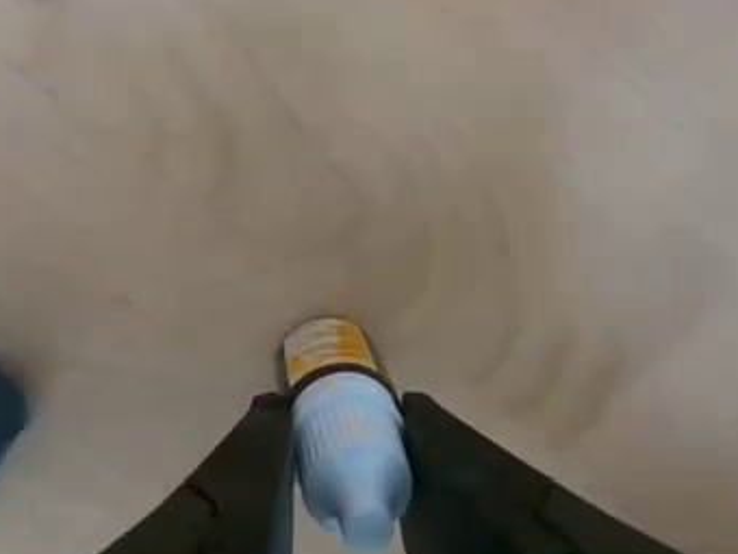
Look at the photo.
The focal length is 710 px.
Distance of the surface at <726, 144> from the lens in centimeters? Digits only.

12.4

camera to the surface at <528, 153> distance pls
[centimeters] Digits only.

11.9

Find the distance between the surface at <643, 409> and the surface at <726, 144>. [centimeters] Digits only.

4.8

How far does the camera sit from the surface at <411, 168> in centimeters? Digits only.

11.7

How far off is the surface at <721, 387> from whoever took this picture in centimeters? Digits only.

13.8

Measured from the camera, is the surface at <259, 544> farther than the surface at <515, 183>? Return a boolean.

false

